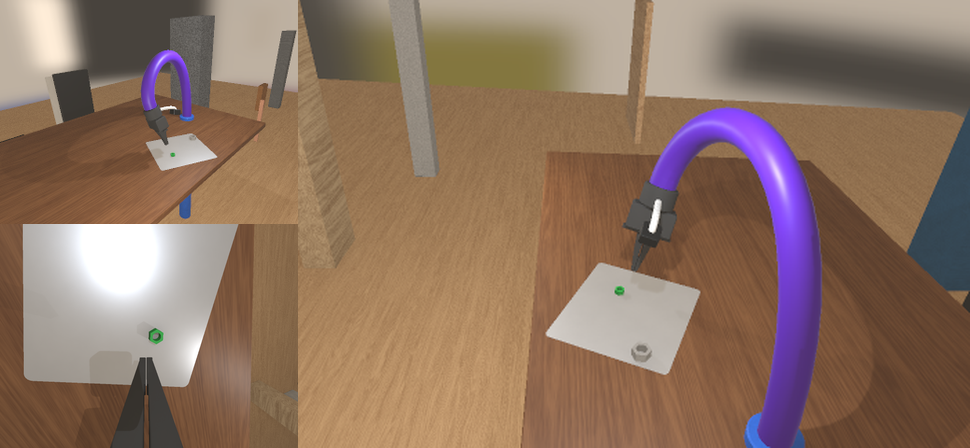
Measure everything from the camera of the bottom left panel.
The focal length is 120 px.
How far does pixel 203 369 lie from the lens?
22.7 cm

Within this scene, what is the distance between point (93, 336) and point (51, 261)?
0.093m

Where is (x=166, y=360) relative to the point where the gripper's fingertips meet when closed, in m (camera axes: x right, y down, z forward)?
(0.031, 0.011, 0.067)

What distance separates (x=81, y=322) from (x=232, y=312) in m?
0.233

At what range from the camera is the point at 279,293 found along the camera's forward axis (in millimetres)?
1291

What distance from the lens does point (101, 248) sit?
0.145 m

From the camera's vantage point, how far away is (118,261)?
0.498 feet

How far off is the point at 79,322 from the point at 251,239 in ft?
0.888

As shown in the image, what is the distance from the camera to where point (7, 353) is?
0.493 feet

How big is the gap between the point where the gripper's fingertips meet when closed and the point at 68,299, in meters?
0.120

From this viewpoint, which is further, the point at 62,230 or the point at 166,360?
the point at 166,360

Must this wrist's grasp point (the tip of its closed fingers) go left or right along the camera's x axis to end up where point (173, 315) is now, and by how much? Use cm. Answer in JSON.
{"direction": "right", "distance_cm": 3.9}

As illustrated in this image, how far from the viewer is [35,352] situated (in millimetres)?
157

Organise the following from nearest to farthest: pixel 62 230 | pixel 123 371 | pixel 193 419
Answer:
pixel 62 230
pixel 123 371
pixel 193 419

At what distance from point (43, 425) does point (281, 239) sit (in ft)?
6.376

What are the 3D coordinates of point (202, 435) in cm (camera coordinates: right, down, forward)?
(11.7, 21.8, 27.4)

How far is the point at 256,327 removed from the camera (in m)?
1.340

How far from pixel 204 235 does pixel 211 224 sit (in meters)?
0.016

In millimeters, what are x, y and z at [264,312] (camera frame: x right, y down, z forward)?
(1209, -251, 1309)

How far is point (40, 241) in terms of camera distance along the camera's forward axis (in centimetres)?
13.1

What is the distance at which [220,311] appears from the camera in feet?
0.666

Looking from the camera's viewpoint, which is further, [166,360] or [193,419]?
[193,419]

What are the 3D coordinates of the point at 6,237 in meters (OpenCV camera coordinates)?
(-0.142, -0.098, 0.125)

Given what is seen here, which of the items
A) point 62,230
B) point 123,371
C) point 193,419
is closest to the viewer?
point 62,230

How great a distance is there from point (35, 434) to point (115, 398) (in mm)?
124

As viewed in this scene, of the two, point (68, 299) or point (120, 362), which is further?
point (120, 362)

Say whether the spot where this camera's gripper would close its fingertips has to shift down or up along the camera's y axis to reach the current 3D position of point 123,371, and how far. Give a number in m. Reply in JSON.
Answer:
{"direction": "down", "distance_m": 0.025}
